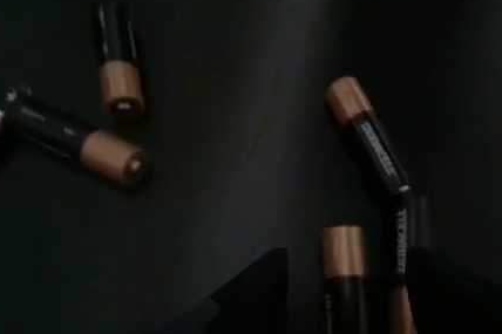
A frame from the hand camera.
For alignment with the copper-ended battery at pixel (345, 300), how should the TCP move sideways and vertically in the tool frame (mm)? Right: 1 mm; down: 15 mm.
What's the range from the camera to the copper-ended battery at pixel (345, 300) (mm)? 117 mm.
